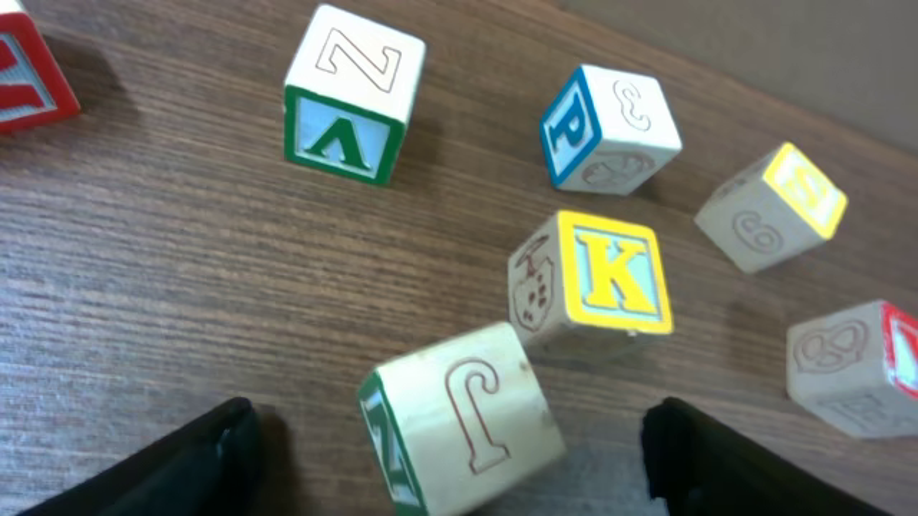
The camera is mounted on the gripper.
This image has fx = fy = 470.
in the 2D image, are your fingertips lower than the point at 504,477 no
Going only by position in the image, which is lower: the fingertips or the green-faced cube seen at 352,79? the fingertips
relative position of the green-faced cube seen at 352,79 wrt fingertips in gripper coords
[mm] left by 25, then up by 62, then forward by 50
